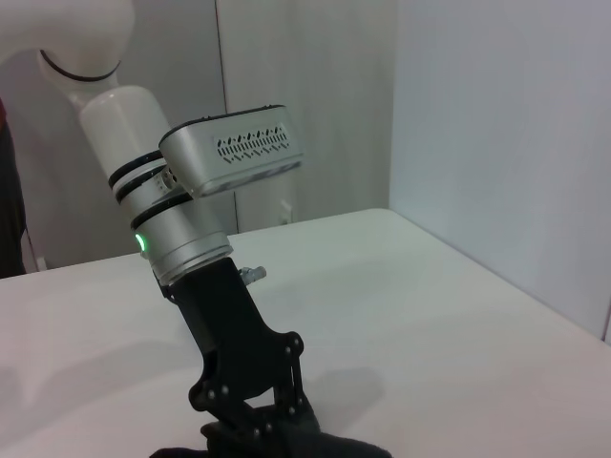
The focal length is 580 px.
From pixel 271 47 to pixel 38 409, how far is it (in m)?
1.237

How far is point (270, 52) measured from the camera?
60.89 inches

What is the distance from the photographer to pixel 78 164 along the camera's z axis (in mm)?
1778

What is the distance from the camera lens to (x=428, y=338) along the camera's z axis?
559mm

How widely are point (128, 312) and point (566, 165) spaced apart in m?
0.462

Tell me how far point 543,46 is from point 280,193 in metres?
1.175

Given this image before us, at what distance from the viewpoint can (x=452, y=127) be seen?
69.4 centimetres

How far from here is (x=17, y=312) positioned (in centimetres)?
61.4

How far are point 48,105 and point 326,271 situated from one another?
132.6cm

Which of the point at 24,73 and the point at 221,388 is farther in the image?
the point at 24,73

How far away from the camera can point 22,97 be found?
1.644 metres

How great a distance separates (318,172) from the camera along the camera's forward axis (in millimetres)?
1430

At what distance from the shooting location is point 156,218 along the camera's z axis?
1.213 ft

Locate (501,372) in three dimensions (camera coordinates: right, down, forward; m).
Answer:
(0.167, 0.125, 0.512)

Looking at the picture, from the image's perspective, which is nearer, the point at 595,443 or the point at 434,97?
the point at 595,443

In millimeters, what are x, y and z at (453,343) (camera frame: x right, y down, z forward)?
(135, 107, 551)

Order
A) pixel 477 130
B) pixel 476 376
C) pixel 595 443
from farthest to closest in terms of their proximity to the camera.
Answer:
1. pixel 477 130
2. pixel 476 376
3. pixel 595 443
